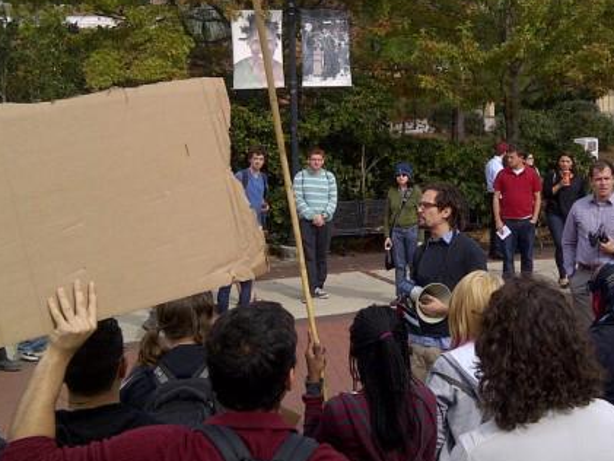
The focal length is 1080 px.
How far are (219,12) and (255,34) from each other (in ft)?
3.37

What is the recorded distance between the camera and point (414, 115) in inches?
822

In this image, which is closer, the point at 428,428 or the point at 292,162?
the point at 428,428

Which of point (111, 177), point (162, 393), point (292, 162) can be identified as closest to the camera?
point (111, 177)

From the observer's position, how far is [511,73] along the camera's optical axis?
56.6 feet

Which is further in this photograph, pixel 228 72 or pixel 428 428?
pixel 228 72

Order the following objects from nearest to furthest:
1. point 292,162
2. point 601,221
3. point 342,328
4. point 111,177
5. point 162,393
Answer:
point 111,177 → point 162,393 → point 601,221 → point 342,328 → point 292,162

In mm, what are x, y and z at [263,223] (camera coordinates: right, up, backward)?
(-607, 93, -15295)

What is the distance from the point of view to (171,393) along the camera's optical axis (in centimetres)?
362

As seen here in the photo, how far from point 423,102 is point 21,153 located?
1782cm

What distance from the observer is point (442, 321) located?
6154 mm

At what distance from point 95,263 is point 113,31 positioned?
1340cm

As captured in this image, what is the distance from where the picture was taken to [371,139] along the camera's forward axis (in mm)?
17446

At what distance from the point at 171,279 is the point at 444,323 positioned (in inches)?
142

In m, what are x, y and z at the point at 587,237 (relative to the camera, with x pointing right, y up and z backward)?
(2.31, -0.06, -8.82)

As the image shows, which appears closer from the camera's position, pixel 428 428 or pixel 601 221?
pixel 428 428

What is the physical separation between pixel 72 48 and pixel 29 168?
45.2 feet

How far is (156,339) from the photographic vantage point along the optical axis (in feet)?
14.9

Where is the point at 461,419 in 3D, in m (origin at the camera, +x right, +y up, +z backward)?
(0.57, -0.70, -4.00)

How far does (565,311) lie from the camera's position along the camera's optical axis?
10.5ft

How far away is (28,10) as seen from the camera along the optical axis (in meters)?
15.5

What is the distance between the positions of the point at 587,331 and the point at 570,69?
1358cm

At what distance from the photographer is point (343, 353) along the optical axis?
10.6 meters
